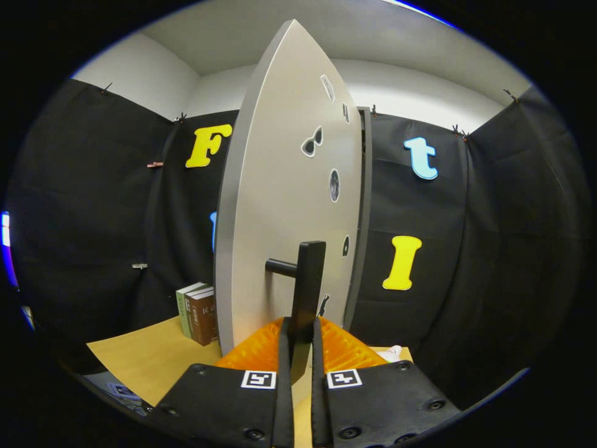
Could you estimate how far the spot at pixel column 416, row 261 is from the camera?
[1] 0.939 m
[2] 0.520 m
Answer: [1]
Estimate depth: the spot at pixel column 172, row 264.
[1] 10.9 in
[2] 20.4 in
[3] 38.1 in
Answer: [3]
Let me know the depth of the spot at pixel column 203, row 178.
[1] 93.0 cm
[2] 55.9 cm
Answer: [1]
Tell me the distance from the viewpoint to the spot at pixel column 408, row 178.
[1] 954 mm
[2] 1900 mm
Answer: [1]
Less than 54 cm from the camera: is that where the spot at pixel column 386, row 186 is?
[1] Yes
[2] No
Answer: [2]
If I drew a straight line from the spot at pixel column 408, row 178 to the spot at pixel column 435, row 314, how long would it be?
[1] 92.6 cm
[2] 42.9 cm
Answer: [1]
